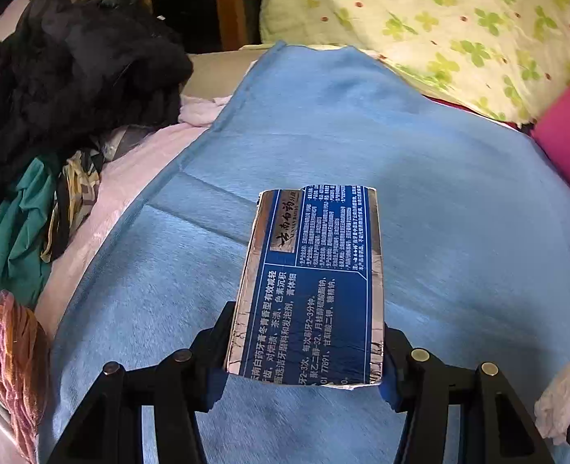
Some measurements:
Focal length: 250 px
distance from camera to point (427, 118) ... 13.7 inches
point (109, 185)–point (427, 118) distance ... 20.1 inches
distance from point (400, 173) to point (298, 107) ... 8.1 inches
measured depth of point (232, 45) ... 23.6 inches
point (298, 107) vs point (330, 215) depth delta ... 10.0 inches
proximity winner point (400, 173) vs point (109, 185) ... Point (400, 173)
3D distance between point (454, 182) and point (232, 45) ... 28.6 inches
